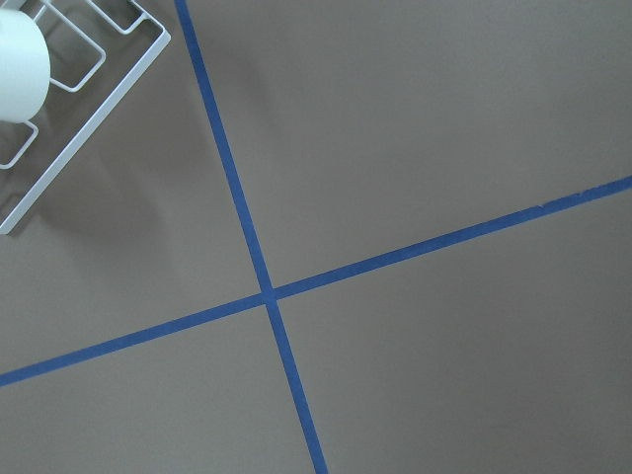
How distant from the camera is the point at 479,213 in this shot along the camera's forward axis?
1.228 ft

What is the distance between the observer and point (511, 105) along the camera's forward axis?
377mm

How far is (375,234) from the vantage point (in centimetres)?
37.9

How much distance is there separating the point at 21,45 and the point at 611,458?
1.704 feet

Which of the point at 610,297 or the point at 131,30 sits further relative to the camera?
the point at 131,30

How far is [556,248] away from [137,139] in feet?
1.18

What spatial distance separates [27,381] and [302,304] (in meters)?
0.25

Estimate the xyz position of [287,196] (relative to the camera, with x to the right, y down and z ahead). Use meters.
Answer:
(-0.024, -0.037, 0.384)

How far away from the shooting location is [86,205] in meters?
0.40

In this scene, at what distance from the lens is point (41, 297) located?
1.292ft

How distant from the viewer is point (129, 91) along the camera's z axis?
39.6 cm

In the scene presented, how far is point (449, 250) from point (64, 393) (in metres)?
0.34

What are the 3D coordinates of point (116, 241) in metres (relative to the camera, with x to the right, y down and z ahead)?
(-0.171, 0.002, 0.392)

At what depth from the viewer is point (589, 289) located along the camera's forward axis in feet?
1.20

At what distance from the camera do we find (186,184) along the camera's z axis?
15.35 inches

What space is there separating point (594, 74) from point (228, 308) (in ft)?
1.17

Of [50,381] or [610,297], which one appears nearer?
[610,297]

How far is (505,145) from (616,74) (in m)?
0.11

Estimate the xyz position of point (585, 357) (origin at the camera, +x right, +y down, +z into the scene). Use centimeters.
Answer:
(21.4, 9.4, 36.5)

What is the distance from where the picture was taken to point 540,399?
366 millimetres
